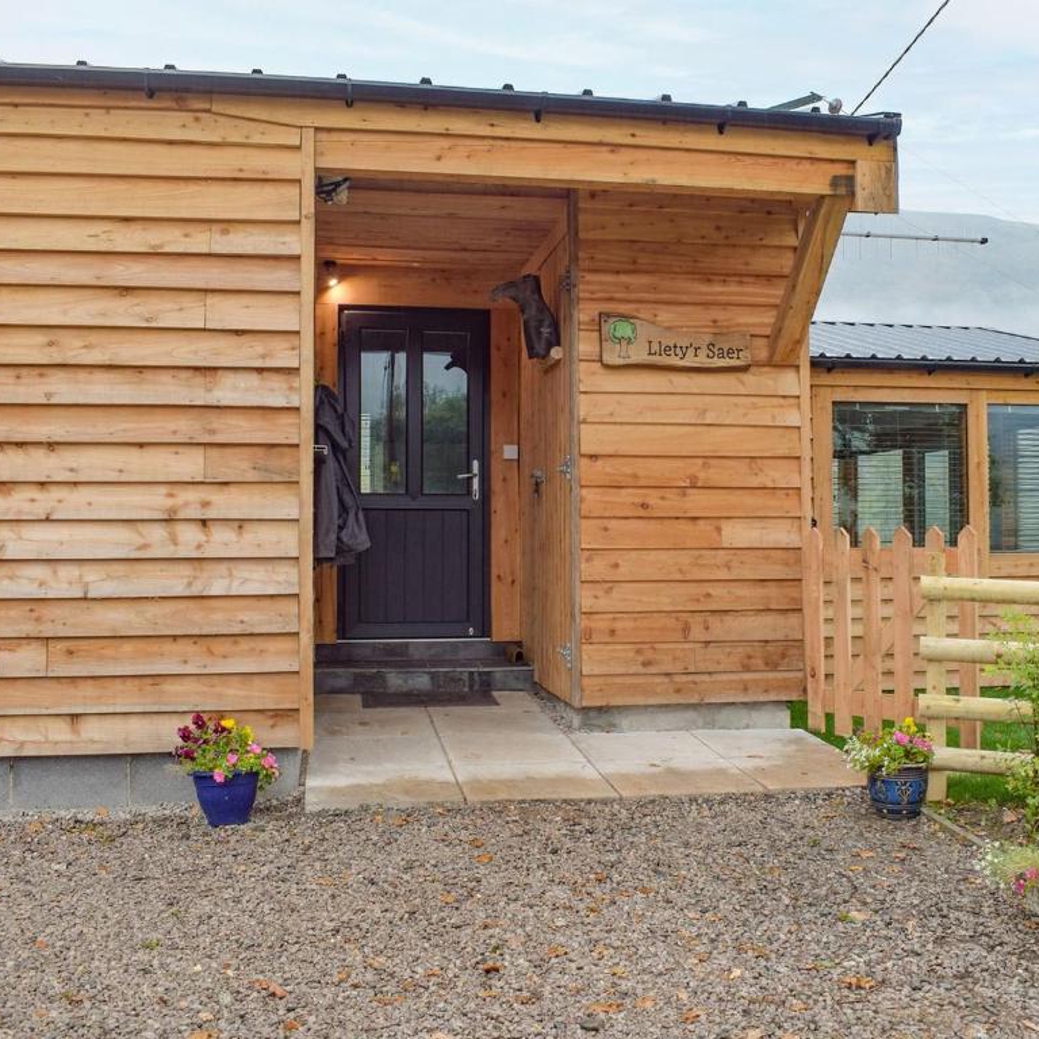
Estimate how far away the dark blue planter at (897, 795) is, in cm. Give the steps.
Edges: (866, 790), (927, 790)
Physical span ≈ 26.0 cm
Apparent span = 927 − 866 = 61 px
Focal length ≈ 1170 px
Depth = focal length × physical span / apparent span = 1170 × 26.0 / 61 = 498.7 cm
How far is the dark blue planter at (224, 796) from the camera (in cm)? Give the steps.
Edges: (191, 777), (258, 777)
Physical span ≈ 28.7 cm
Apparent span = 258 − 191 = 67 px
Depth = focal length × physical span / apparent span = 1170 × 28.7 / 67 = 501.2 cm
